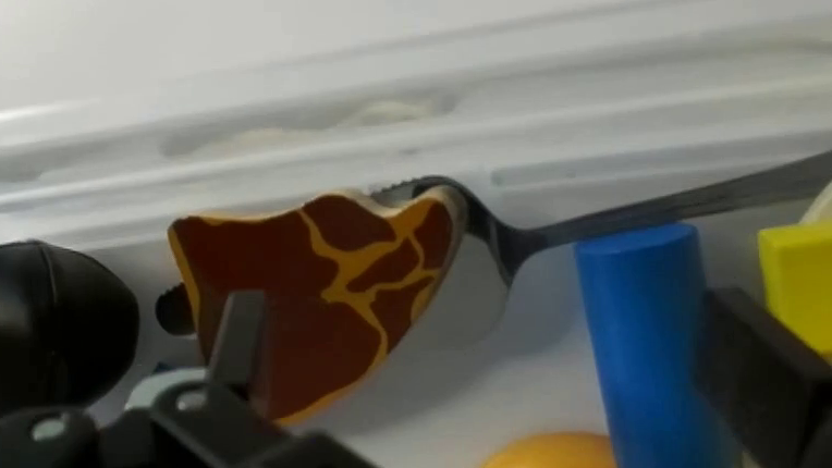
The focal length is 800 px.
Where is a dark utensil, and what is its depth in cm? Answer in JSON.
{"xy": [671, 200], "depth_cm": 21.1}
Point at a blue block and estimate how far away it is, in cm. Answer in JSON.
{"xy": [650, 360], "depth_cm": 19.3}
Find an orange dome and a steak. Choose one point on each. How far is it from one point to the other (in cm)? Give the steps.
Orange dome: pixel (552, 465), depth ≈ 21.1 cm
Steak: pixel (323, 294), depth ≈ 21.3 cm
Gap in the image plane ≈ 7.5 cm
Depth gap = 21.3 − 21.1 = 0.2 cm
Distance = √(gap in the image plane² + depth gap²) = √(7.5² + 0.2²) = 7.5 cm
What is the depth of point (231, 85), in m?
0.240
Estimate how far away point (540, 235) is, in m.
0.216
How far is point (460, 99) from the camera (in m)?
0.225
